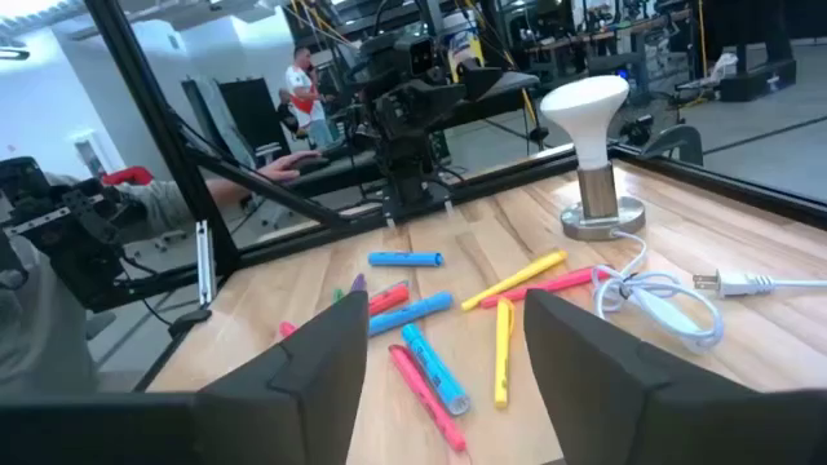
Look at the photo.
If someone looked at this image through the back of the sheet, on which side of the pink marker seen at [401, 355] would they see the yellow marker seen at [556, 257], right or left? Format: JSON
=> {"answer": "left"}
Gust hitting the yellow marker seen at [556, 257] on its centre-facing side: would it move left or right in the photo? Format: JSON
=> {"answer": "right"}
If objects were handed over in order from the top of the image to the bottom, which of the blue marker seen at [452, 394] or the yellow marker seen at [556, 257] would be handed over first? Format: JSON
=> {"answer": "the yellow marker"}
